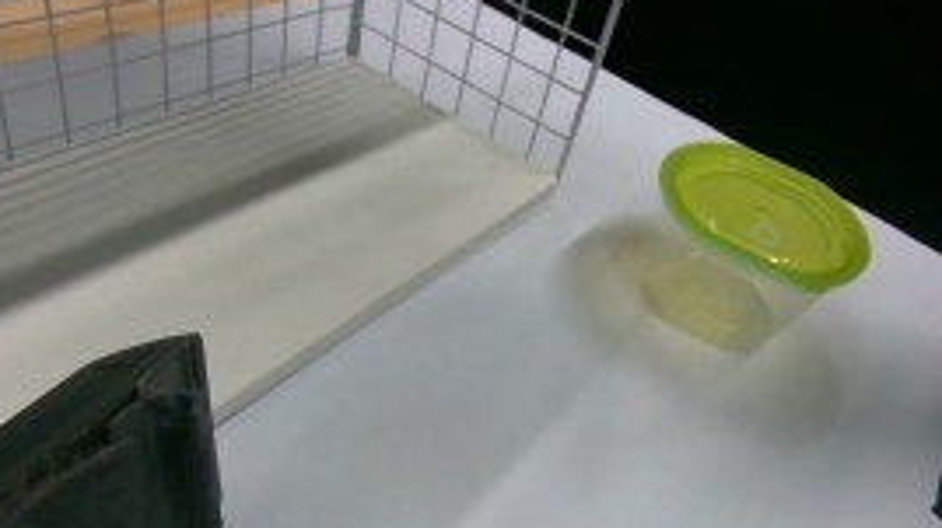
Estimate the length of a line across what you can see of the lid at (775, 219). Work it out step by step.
Real size: about 10.2 cm
Endpoints: (662, 163), (866, 265)
Apparent size = sqrt((866 - 662)^2 + (265 - 163)^2) = 228 px
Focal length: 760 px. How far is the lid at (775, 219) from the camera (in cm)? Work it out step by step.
Depth = focal length * real size / apparent size = 760 * 10.2 / 228 = 34.0 cm
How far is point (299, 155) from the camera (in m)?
0.367
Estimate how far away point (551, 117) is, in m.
0.492
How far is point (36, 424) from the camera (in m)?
0.066
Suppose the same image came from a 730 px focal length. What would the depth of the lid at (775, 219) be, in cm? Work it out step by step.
Depth = focal length * real size / apparent size = 730 * 10.2 / 228 = 32.7 cm
